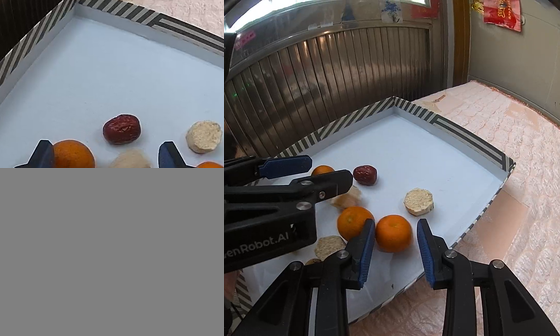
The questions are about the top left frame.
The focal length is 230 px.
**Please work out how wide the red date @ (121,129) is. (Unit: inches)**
1 inch.

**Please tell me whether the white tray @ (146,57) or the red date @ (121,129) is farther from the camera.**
The white tray.

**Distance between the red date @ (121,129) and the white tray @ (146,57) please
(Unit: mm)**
97 millimetres.

